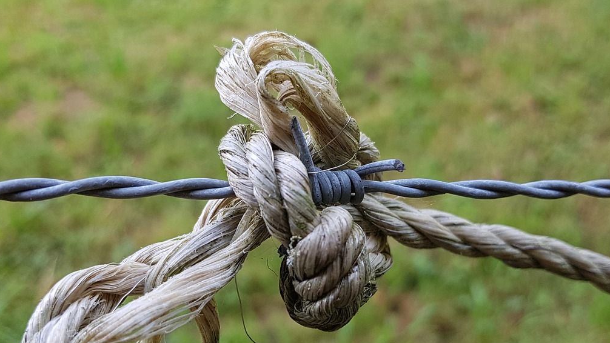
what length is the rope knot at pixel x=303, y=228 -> 4.3 centimetres
